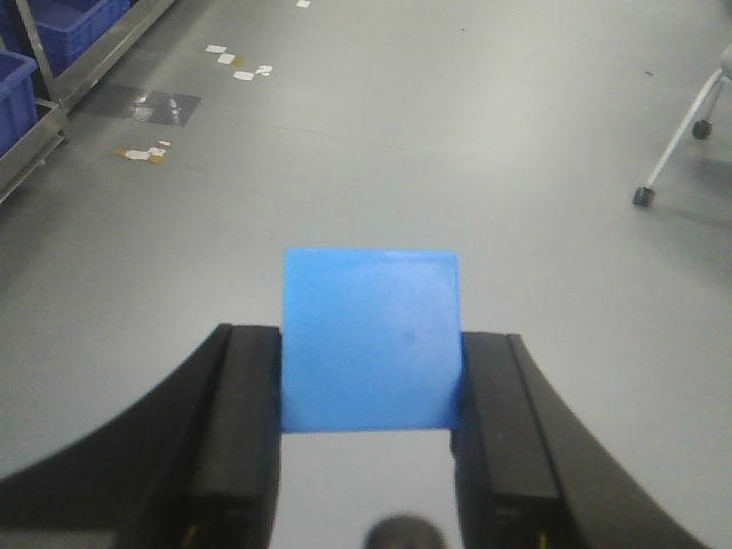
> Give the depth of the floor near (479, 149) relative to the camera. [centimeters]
180.4
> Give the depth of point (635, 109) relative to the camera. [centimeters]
201.2
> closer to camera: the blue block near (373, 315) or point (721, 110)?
blue block near (373, 315)
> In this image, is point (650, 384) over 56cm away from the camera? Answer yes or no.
Yes
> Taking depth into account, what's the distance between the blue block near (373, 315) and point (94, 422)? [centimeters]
117.8
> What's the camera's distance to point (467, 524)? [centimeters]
11.0
